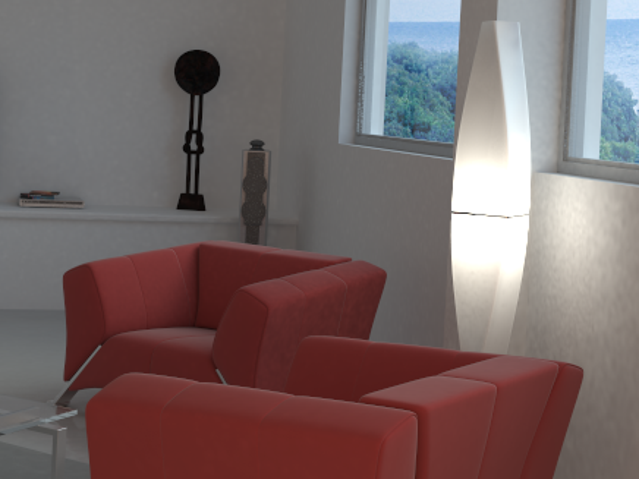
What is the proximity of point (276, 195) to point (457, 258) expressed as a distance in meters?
4.69

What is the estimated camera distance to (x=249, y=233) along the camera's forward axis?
337 inches

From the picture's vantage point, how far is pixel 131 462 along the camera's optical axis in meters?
3.41

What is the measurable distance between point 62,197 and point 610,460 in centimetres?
524

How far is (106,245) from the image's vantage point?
28.3ft

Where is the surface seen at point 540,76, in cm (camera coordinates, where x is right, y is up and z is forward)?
(91, 67, 534)

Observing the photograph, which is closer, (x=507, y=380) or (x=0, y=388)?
(x=507, y=380)

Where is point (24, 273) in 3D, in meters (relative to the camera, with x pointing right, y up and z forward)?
(-1.93, -0.22, 8.51)

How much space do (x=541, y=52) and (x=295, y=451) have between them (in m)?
2.76

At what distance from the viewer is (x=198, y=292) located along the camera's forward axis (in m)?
6.24

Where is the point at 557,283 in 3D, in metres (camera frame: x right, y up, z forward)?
(0.93, -0.17, 5.18)

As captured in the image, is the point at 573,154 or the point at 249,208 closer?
the point at 573,154

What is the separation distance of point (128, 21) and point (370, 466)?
260 inches

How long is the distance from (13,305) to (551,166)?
4359mm

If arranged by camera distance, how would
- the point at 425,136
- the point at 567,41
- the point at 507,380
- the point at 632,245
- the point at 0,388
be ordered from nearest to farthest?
1. the point at 507,380
2. the point at 632,245
3. the point at 567,41
4. the point at 0,388
5. the point at 425,136

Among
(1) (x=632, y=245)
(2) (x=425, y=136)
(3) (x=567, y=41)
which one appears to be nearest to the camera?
(1) (x=632, y=245)

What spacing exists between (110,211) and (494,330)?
4312mm

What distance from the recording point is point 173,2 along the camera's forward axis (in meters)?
9.16

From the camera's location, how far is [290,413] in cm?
314

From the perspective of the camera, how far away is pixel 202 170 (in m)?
9.36

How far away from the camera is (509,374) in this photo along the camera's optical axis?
3534 millimetres

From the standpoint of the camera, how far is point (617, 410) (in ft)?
15.5

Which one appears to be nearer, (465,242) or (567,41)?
(465,242)
